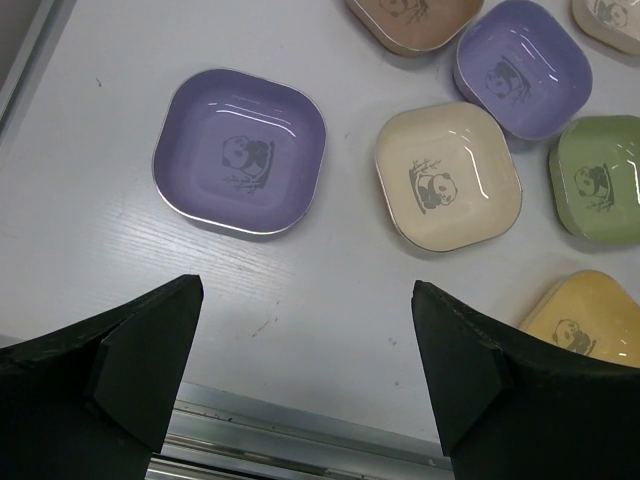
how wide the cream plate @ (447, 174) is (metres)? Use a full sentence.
Width-wise, the cream plate @ (447, 174) comes in at 0.135 metres.
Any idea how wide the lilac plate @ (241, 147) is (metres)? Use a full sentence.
The lilac plate @ (241, 147) measures 0.142 metres across.
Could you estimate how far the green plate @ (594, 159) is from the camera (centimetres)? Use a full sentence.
Measured from the camera, the green plate @ (594, 159) is 45.2 centimetres away.
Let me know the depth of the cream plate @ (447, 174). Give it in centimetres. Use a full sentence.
The distance between the lens and the cream plate @ (447, 174) is 41.5 centimetres.
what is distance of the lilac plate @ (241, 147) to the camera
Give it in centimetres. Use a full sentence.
The z-distance from the camera to the lilac plate @ (241, 147) is 37.7 centimetres.
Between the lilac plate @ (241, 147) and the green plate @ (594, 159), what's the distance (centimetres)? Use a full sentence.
The 3D distance between the lilac plate @ (241, 147) and the green plate @ (594, 159) comes to 40.2 centimetres.
